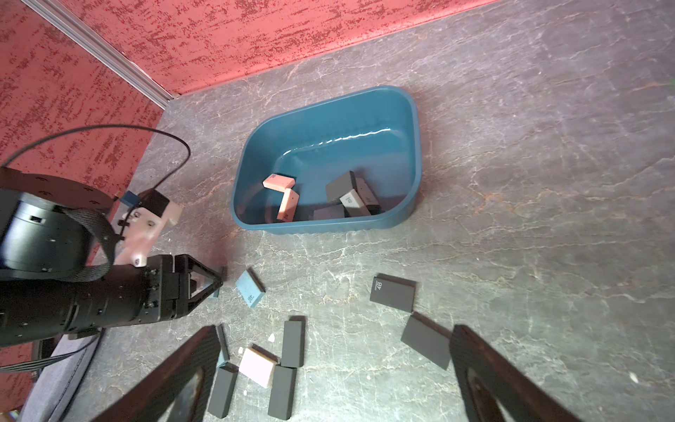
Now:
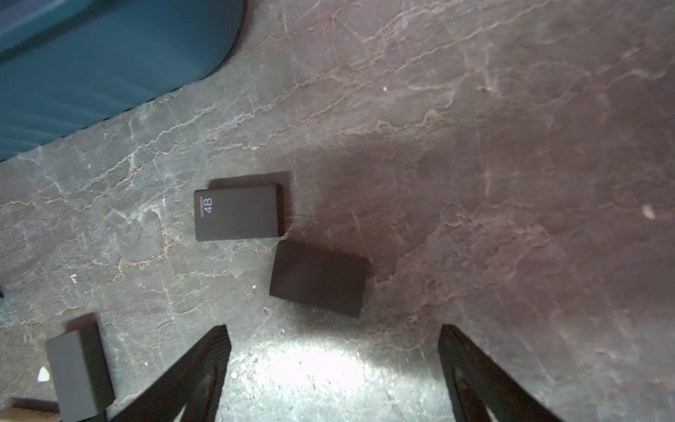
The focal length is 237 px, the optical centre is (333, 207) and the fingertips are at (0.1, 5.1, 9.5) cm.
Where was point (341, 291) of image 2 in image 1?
[439, 353]
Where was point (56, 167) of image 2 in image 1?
[307, 242]
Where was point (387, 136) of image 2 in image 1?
[475, 282]
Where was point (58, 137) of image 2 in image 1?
[314, 231]
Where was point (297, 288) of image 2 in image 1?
[416, 343]
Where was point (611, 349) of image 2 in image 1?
out of view
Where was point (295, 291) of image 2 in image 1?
[415, 344]
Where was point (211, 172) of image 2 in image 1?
[380, 269]
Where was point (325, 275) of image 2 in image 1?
[432, 341]
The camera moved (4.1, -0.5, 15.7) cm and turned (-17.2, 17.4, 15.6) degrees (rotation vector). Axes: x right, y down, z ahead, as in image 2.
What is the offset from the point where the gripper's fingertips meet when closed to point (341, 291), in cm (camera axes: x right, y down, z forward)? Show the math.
In image 1: (439, 353)
Lens distortion: small, but non-square pixels can throw off triangulation
Depth ≈ 10.9 cm
Right of the camera ≈ 0.4 cm
Down from the camera ≈ 3.6 cm
Offset = (right, down, depth) − fingertips = (0.4, 3.6, 10.9) − (0.1, 5.1, 9.5) = (0.3, -1.5, 1.4) cm
Between the fingers? no
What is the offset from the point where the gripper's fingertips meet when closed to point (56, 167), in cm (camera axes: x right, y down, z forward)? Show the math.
In image 1: (307, 242)
Lens distortion: small
Without the rotation = (307, 242) rotated by (17.2, -17.4, -15.6) degrees = (231, 187)
Disparity in x = 231 − 56 = 175 px
Pixels from centre = 231 − 333 = -102 px
Depth = (focal length × move right − pixels from centre × move ahead) ÷ disparity = (237 × 4.1 − (-102) × 15.7) ÷ 175 = (971.7 − (-1601.4)) ÷ 175 = 2573.1 ÷ 175 = 14.7 cm
Right of the camera ≈ -17.3 cm
Down from the camera ≈ -2.3 cm
Offset = (right, down, depth) − fingertips = (-17.3, -2.3, 14.7) − (0.1, 5.1, 9.5) = (-17.4, -7.4, 5.2) cm
Between the fingers? no
